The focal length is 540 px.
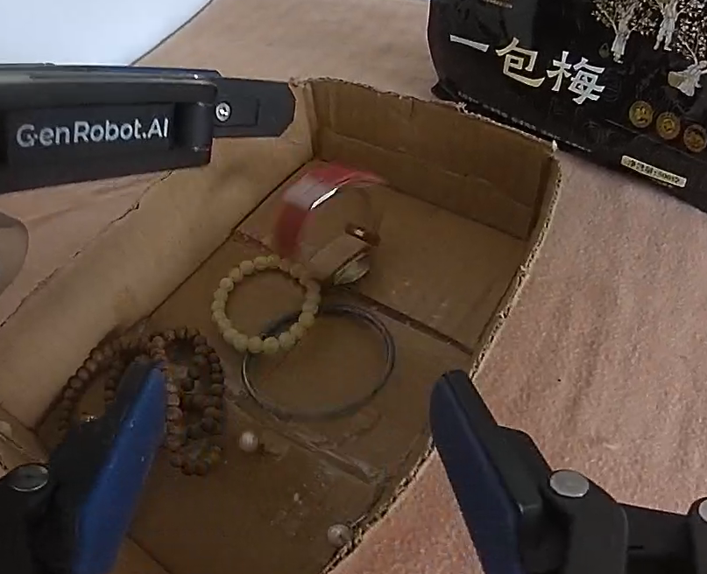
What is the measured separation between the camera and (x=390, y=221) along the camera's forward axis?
0.308 metres

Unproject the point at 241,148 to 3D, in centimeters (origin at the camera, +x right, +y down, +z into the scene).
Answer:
(-6.3, -7.8, 29.3)

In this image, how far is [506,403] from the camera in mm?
239

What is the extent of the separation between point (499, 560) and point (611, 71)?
315 mm

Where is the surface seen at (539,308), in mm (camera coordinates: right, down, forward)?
(97, 12, 270)

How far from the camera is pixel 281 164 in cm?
32.7

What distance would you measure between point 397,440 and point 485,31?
0.865 ft

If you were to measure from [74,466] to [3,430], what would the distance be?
0.478 ft

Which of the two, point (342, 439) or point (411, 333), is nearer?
point (342, 439)

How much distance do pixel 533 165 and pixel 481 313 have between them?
0.259 feet

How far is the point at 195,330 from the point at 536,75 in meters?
0.263

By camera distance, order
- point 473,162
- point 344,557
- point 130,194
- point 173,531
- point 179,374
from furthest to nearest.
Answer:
point 130,194 > point 473,162 > point 179,374 > point 173,531 > point 344,557

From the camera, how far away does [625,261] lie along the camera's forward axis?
284 millimetres

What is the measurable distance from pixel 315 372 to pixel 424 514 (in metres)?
0.084

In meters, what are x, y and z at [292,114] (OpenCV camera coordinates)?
(-0.020, -0.058, 0.175)

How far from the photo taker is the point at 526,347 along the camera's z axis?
25.7cm

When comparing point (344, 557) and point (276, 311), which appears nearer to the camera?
point (344, 557)

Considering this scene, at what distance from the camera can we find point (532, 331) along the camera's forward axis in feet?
0.860

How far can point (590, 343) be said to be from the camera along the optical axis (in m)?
0.253

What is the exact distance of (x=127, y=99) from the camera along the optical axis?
0.086 m

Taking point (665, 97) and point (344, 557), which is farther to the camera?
point (665, 97)

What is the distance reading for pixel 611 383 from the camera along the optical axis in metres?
0.238

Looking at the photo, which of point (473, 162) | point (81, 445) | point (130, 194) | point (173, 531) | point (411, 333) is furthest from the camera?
point (130, 194)
